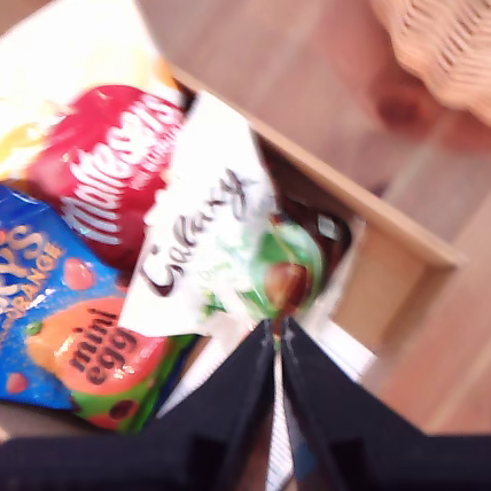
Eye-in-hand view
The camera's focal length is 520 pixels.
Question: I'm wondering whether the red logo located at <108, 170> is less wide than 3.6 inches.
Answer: yes

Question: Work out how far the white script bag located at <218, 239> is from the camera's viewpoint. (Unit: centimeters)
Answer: 24.7

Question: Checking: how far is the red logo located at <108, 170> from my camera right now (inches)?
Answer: 10.0

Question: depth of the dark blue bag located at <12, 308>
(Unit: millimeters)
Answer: 261

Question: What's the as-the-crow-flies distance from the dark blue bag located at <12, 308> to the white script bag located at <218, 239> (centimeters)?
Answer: 11.1

